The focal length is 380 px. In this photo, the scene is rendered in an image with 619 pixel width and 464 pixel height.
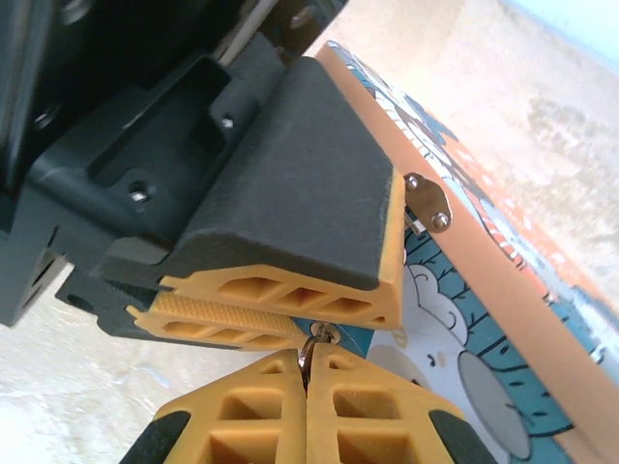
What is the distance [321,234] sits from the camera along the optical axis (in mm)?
67

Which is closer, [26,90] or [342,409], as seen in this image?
[26,90]

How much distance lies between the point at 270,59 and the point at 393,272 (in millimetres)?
56

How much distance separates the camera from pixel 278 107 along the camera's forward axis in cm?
7.7

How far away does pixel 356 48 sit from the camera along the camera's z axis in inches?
15.46

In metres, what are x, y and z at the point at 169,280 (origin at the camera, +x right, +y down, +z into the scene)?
(-0.023, 0.009, 0.064)

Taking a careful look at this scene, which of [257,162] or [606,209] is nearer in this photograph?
[257,162]

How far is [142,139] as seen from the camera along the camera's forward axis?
0.06m

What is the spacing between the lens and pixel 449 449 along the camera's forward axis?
0.05 m

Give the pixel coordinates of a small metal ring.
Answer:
(316, 331)

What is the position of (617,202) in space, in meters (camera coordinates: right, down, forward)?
(0.261, -0.023, 0.317)

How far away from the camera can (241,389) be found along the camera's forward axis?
72mm

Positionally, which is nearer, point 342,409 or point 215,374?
point 342,409

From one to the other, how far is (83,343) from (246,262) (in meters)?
0.19

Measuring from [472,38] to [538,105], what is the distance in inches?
4.72

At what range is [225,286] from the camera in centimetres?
7.1

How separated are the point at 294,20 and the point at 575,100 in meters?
0.39

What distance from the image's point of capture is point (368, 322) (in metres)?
0.09
